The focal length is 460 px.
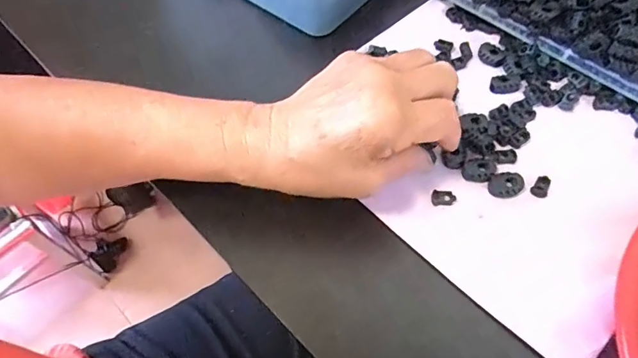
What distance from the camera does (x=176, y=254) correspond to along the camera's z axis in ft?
3.61

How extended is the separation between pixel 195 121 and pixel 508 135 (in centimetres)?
21.7

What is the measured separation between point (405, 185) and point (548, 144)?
0.360 feet

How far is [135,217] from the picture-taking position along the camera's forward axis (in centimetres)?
114.4

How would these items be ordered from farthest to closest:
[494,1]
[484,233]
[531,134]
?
1. [494,1]
2. [531,134]
3. [484,233]

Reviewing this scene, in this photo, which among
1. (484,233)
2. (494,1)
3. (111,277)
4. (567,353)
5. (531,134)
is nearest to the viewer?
(567,353)

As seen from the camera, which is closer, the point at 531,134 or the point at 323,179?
the point at 323,179

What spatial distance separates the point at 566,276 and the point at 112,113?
0.29 m

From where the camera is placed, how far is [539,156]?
1.060 ft

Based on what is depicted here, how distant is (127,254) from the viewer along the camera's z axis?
110.8 centimetres

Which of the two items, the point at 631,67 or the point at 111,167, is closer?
the point at 111,167

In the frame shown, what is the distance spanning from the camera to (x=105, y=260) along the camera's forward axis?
111.3 centimetres

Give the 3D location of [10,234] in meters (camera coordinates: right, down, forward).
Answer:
(-0.556, 0.101, 0.824)

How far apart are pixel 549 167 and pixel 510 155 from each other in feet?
0.09

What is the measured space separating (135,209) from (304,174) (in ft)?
3.43

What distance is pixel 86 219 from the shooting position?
1172mm

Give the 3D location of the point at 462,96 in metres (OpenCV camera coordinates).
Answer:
(0.112, -0.065, 0.356)

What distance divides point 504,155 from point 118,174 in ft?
0.84

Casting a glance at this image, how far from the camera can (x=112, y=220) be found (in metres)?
1.18

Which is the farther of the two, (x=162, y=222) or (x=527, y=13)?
(x=162, y=222)

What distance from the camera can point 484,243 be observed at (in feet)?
0.97

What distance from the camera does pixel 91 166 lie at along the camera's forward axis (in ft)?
0.89

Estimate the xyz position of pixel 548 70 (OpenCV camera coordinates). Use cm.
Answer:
(17.6, -8.3, 34.9)
